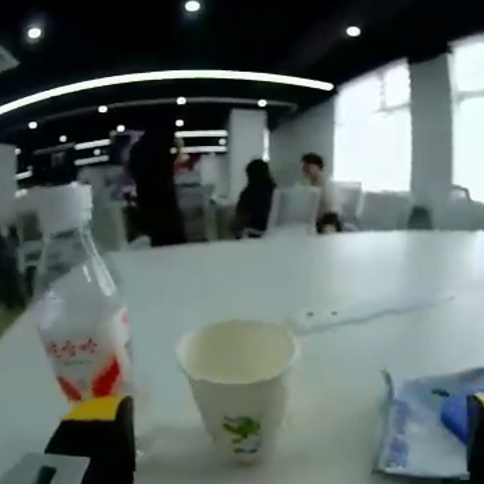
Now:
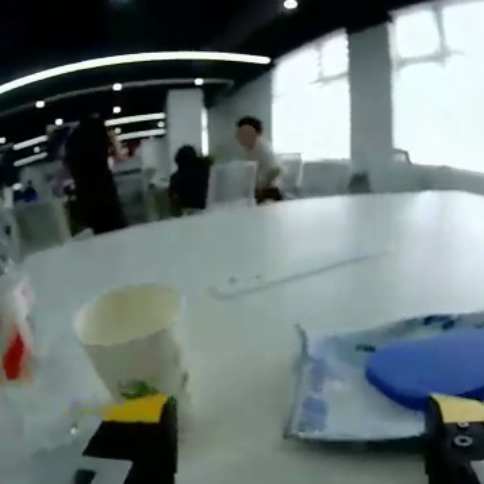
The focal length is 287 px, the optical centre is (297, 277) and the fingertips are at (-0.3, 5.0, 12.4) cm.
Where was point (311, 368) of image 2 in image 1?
[396, 410]
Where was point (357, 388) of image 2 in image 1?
[434, 430]
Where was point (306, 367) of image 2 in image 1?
[392, 409]
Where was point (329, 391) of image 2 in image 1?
[410, 432]
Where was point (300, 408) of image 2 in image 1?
[387, 446]
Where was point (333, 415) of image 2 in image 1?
[413, 454]
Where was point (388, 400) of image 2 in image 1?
[459, 442]
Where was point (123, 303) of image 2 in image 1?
[233, 339]
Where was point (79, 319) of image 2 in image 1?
[181, 348]
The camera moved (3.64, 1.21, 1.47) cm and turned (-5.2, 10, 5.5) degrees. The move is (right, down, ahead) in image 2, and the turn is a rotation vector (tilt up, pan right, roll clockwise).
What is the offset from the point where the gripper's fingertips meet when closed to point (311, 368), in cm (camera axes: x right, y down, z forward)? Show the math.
Same point in image 1: (396, 410)
Lens distortion: too large to triangulate
Estimated depth: about 18.6 cm
Right of the camera: about 0.9 cm
Down from the camera: about 6.1 cm
Offset = (right, down, depth) - fingertips = (0.9, 6.1, 18.6) - (-0.3, 5.0, 12.4) = (1.2, 1.1, 6.2) cm
Is that point where the fingertips would close? no
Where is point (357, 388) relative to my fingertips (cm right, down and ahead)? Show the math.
Same point in image 1: (434, 430)
Lens distortion: too large to triangulate
Estimated depth: about 17.3 cm
Right of the camera: about 3.9 cm
Down from the camera: about 7.2 cm
Offset = (right, down, depth) - fingertips = (3.9, 7.2, 17.3) - (-0.3, 5.0, 12.4) = (4.2, 2.2, 4.9) cm
Is that point where the fingertips would close? no
